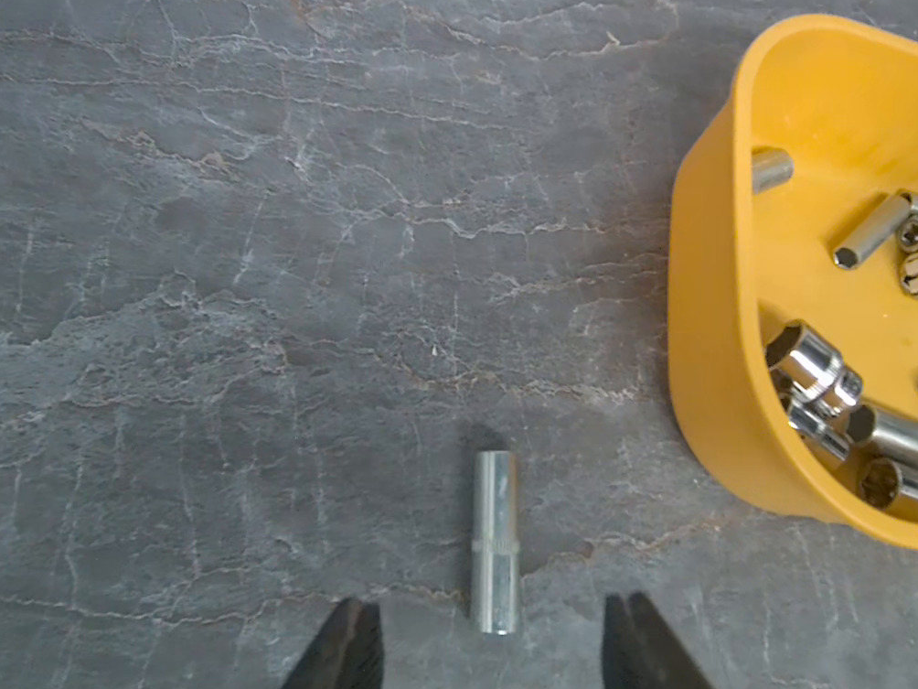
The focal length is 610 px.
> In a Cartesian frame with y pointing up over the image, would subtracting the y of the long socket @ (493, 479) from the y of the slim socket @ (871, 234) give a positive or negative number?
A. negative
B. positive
B
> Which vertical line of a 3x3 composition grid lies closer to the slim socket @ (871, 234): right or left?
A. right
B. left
A
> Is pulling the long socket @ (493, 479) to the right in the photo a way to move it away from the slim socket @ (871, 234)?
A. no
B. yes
A
